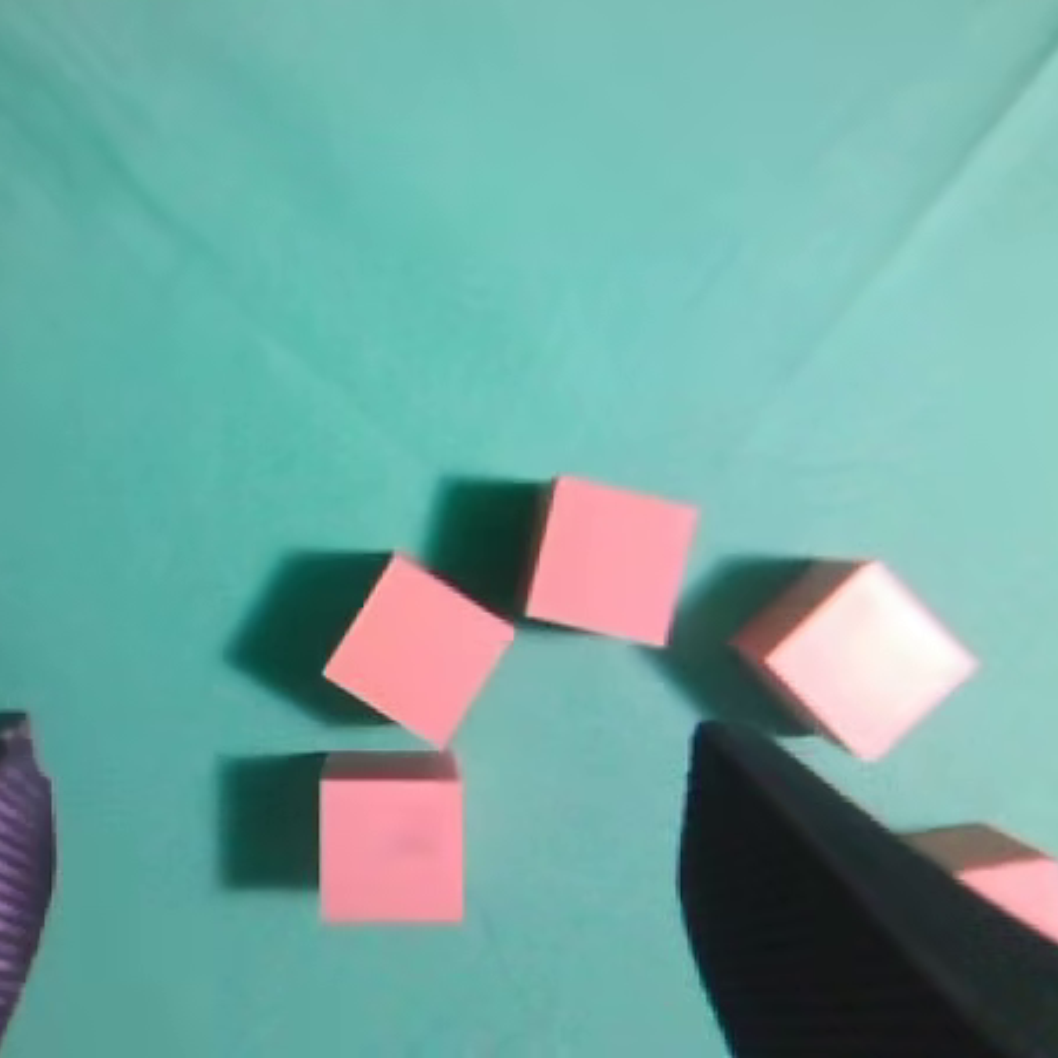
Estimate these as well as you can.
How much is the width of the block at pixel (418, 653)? Something like 29 mm.
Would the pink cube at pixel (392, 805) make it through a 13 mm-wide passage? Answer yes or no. no
